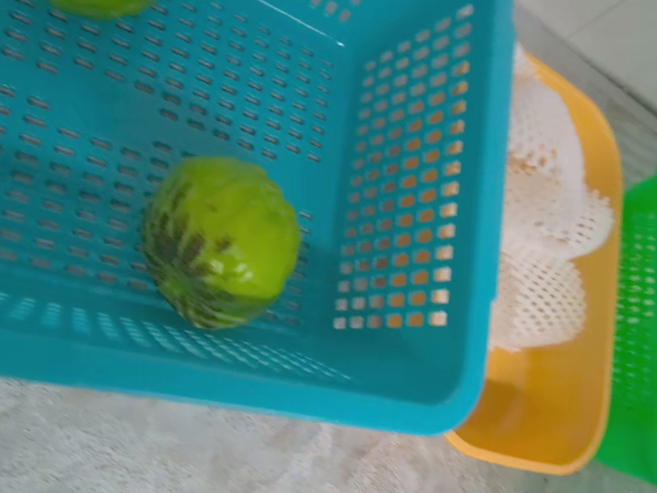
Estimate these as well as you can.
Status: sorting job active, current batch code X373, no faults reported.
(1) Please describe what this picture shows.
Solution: A blue plastic basket holding a green melon-like fruit, with part of another green item at the top edge, sits on a grey floor beside a yellow container of white foam netting and a bright green basket.
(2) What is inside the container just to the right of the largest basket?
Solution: It holds white foam netting, like the sleeves used to protect fruit.
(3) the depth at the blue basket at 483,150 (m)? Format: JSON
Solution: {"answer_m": 0.249}
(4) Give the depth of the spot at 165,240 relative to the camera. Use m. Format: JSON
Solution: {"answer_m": 0.209}
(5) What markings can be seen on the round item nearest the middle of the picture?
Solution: It has dark streaks spreading out from one end over its shiny skin.
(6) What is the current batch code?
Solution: The batch code is X373.
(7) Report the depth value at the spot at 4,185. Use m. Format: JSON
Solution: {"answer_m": 0.228}
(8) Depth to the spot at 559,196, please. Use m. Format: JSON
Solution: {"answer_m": 0.293}
